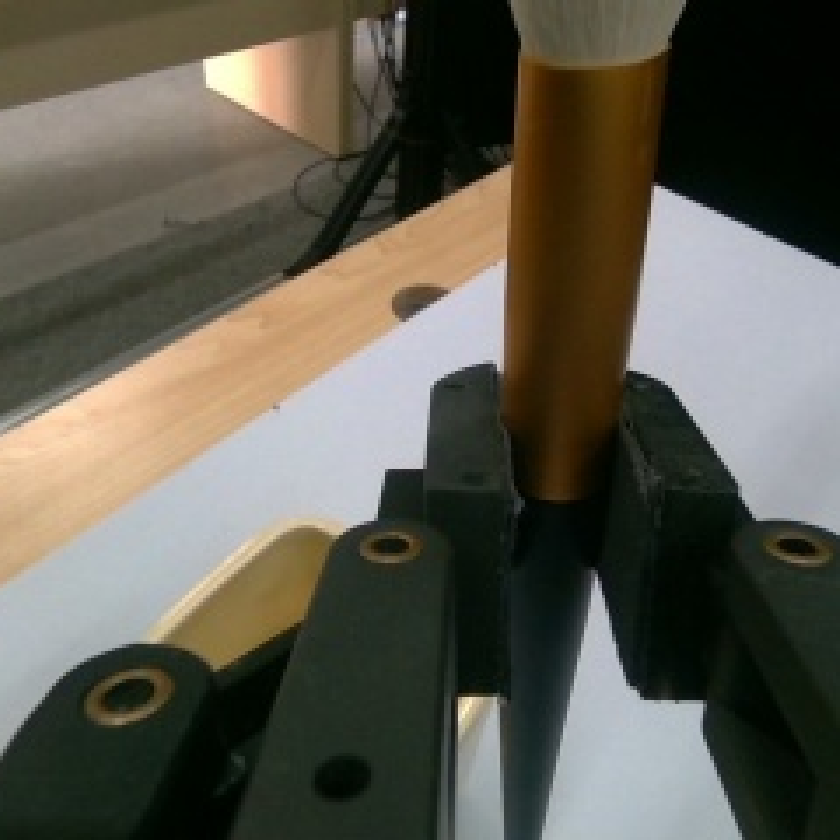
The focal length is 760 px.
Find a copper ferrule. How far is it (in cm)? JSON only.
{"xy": [586, 106], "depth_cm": 7.4}
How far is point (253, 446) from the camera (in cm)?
39.5
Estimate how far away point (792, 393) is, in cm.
46.8
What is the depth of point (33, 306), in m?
1.456
